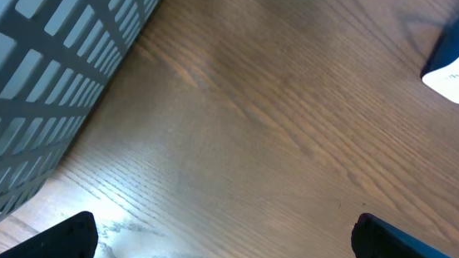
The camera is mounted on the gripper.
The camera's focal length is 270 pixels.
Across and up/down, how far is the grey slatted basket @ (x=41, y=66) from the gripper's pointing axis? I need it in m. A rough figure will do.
Move the gripper 0.10 m left and 0.04 m up.

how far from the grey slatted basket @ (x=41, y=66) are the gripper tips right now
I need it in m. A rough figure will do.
The gap is 0.13 m.

